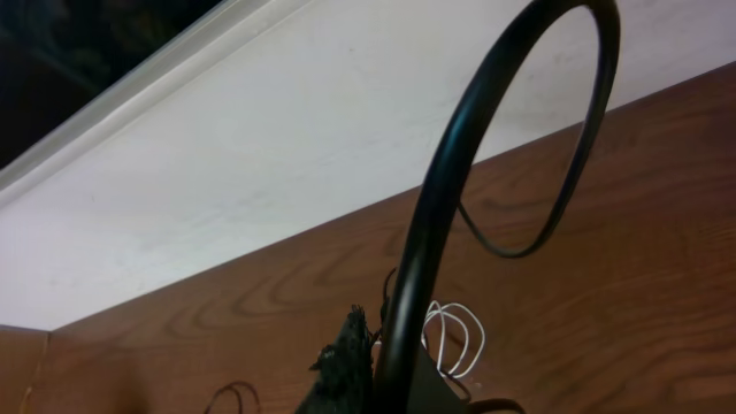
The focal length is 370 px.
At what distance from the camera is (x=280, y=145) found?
50.6 cm

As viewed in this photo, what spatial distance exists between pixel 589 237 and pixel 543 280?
3.13 inches

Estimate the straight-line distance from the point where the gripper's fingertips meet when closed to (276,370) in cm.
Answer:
59.3

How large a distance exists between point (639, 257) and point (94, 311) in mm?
1157

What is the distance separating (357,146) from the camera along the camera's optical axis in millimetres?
528

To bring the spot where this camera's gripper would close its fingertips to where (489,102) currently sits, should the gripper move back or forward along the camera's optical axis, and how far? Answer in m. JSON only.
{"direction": "back", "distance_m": 0.024}

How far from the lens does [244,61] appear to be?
388mm

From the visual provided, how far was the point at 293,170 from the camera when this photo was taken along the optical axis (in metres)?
0.557

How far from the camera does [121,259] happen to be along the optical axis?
73.1 centimetres

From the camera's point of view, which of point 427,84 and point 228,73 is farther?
point 427,84

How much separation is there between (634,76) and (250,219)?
61.1 cm

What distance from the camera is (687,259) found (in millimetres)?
415

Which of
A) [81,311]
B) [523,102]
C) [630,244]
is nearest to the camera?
[630,244]

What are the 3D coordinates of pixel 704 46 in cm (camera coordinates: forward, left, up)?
(45.4, -41.7, 19.5)

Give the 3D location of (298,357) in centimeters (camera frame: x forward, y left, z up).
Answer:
(60.7, 10.8, -24.8)

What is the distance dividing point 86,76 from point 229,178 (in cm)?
120.6

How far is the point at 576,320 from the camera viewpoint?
1.448 feet

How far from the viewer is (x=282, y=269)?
70.5 centimetres

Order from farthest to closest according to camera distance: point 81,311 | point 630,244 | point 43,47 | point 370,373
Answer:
1. point 43,47
2. point 81,311
3. point 630,244
4. point 370,373

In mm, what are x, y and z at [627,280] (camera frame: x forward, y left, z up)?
(435, -309, -88)

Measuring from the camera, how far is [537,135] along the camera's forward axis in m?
0.559

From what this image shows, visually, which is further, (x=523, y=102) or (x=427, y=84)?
(x=523, y=102)

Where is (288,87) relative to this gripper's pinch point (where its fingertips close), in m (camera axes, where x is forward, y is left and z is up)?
(0.331, 0.087, 0.169)

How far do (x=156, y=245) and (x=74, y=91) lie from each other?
0.982 m

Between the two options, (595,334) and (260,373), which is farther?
(260,373)

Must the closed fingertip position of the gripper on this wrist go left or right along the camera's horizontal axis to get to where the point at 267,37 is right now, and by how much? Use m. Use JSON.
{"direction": "left", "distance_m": 0.096}

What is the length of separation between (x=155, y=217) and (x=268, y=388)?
1.110 feet
